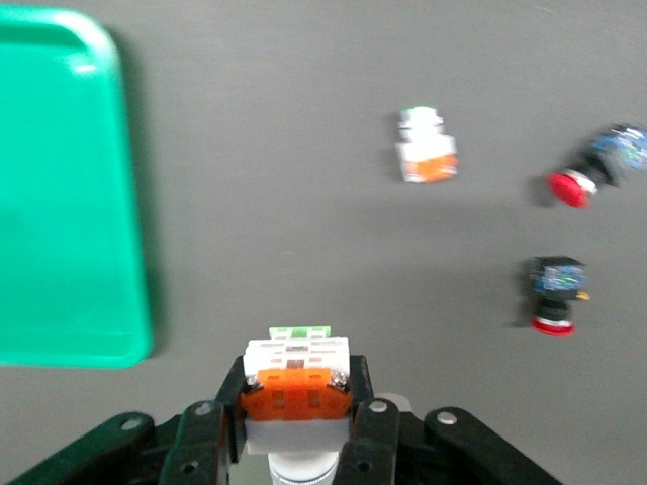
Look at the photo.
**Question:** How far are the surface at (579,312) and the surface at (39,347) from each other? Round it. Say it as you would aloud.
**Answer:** fifty-eight centimetres

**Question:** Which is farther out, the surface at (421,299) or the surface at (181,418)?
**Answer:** the surface at (421,299)

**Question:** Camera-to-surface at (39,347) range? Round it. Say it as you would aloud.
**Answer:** forty-one centimetres

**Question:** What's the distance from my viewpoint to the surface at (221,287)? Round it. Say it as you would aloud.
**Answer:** forty-one centimetres

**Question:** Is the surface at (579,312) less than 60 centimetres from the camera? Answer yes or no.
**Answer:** yes

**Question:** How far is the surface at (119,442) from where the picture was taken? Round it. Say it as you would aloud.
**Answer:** ten centimetres

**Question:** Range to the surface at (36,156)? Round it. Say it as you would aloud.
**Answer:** thirty-six centimetres

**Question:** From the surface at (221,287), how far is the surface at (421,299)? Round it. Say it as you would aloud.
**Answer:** twenty-one centimetres

